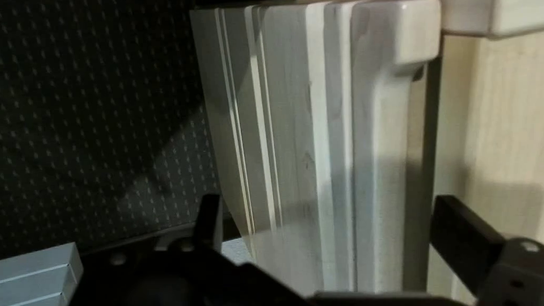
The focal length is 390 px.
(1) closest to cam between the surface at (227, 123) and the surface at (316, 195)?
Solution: The surface at (316, 195) is closest.
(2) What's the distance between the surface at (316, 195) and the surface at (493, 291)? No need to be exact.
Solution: Roughly 19 cm.
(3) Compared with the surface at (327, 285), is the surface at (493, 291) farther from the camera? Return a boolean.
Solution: false
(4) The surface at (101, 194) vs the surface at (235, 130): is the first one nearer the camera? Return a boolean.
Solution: false
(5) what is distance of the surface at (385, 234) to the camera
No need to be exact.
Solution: Looks like 21 cm.
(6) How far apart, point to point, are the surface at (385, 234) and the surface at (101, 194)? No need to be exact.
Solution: The distance is about 80 cm.
